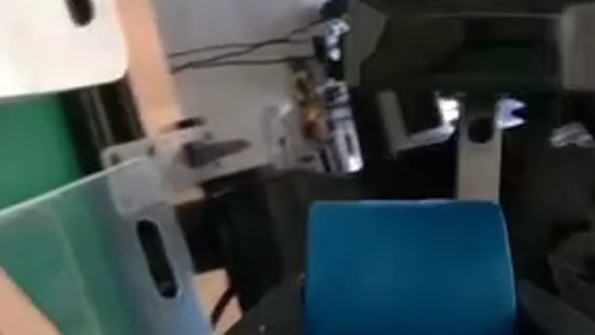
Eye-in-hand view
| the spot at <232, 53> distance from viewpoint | 294 cm |
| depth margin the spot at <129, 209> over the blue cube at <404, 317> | 38 cm |
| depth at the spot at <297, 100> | 364 cm |
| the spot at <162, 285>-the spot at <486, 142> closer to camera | The spot at <486, 142> |
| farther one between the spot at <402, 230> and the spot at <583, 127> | The spot at <583, 127> |
